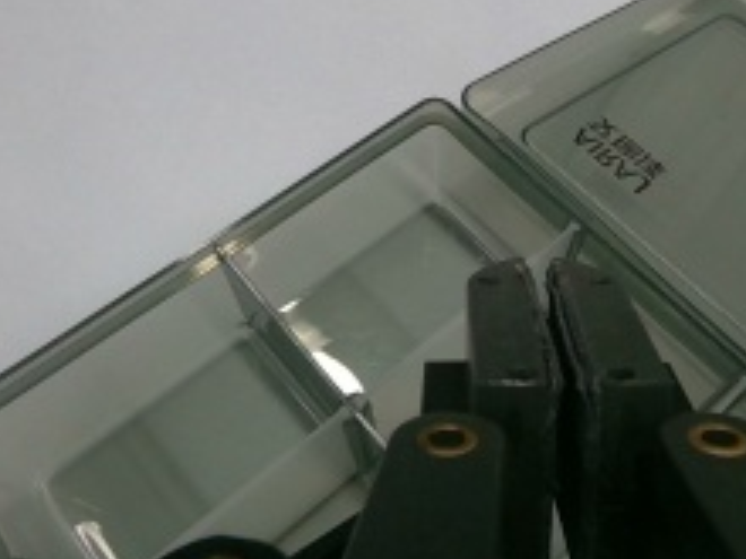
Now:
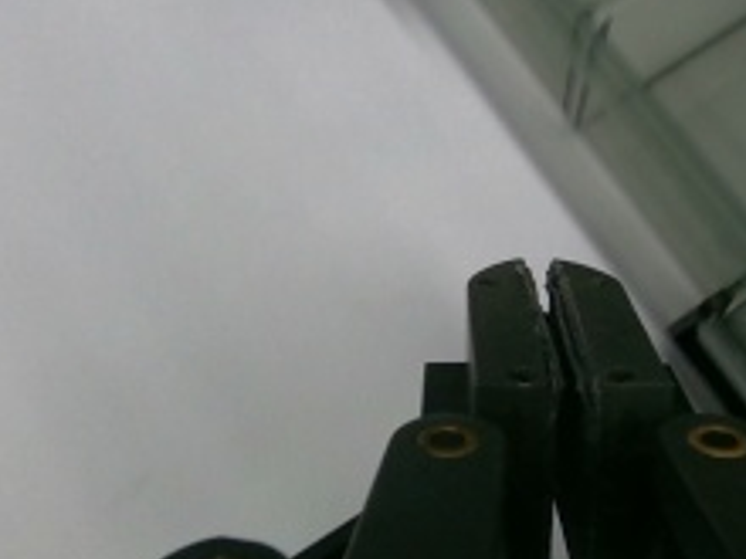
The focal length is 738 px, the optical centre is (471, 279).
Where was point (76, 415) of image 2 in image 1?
out of view
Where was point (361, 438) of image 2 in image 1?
out of view
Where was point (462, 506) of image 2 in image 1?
on the gripper
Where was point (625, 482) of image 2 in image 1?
on the gripper
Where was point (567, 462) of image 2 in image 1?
on the gripper
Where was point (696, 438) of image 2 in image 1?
on the gripper
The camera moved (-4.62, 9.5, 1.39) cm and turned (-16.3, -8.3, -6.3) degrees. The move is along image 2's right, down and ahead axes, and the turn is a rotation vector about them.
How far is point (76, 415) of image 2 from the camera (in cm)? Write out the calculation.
Same point in image 1: out of view, so can't triangulate
Estimated depth ~ 14.8 cm
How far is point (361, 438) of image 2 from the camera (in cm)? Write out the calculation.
Same point in image 1: out of view, so can't triangulate
Estimated depth ~ 14.4 cm
